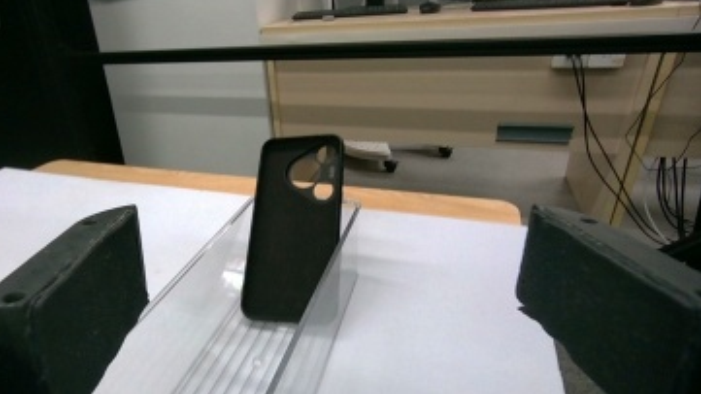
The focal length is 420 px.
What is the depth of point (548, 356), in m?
0.288
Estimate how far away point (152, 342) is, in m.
0.262
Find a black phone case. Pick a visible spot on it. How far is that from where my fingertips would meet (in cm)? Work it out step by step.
Where the fingertips would meet: at (327, 220), depth ≈ 11.2 cm
Black phone case: at (296, 210), depth ≈ 36.7 cm
Forward = object depth - fingertip depth = 36.7 - 11.2 = 25.5 cm
Right of the fingertips ≈ -0.7 cm
Down from the fingertips ≈ 0.6 cm
Distance = √(forward² + right² + down²) = √(25.5² + (-0.7)² + 0.6²) = 25.5 cm
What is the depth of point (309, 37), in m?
1.439
